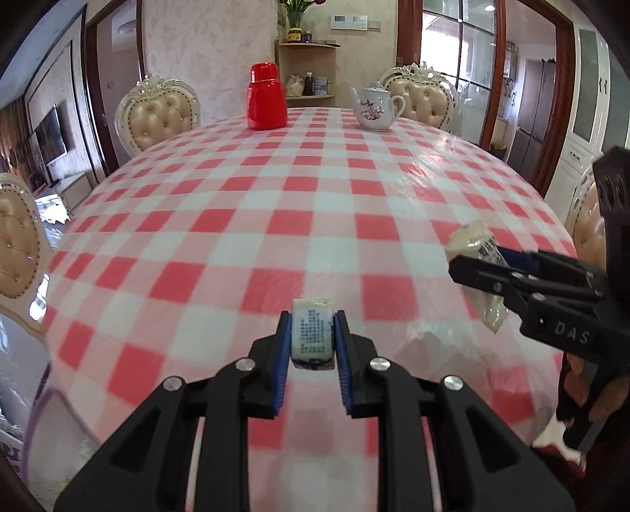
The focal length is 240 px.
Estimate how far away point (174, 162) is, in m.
0.53
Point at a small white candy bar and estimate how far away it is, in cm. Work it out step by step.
Pixel: (313, 335)
Edge pixels: (312, 297), (312, 370)
Size in pixels = 370 - 297 = 73 px
Physical size ≈ 3.7 cm
Distance from the camera = focal length * physical size / size in pixels = 240 * 3.7 / 73 = 12.2 cm
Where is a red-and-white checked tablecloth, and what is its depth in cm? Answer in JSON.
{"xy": [299, 205], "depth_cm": 34.5}
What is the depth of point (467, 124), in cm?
159.2
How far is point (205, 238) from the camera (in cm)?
29.1
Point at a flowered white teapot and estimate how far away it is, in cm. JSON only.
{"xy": [373, 108], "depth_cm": 63.9}
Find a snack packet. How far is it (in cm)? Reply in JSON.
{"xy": [476, 248], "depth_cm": 13.3}
